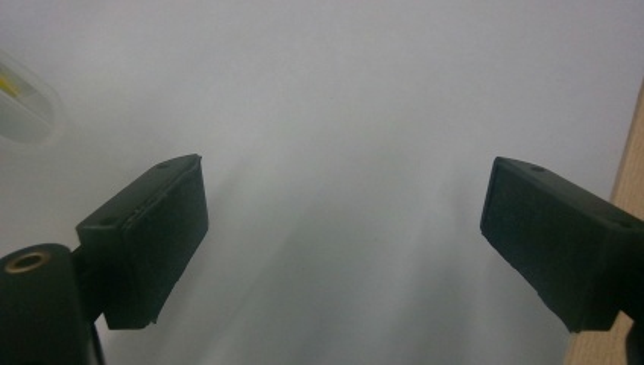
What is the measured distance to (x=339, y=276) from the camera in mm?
115

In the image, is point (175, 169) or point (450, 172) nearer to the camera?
point (175, 169)

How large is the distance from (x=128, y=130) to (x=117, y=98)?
25mm

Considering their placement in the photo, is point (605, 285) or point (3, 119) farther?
point (3, 119)

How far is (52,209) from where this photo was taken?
0.462 ft

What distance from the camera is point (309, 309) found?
0.111 metres

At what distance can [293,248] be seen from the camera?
0.122 meters

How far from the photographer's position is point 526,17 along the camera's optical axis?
6.58 inches

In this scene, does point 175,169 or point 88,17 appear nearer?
point 175,169

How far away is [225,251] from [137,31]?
0.506ft

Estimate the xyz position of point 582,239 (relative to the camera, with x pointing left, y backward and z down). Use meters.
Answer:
(-0.054, -0.068, 0.012)

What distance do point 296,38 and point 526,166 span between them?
0.132 m

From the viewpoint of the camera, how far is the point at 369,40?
17.0 centimetres

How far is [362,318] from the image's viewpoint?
10.8 centimetres

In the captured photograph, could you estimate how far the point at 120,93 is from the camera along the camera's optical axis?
0.170 meters

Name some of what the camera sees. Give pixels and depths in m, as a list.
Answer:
- container (22, 111): 0.171 m

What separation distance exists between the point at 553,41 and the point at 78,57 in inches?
10.00

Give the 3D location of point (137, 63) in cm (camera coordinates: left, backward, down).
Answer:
(10.2, -18.1, -6.6)
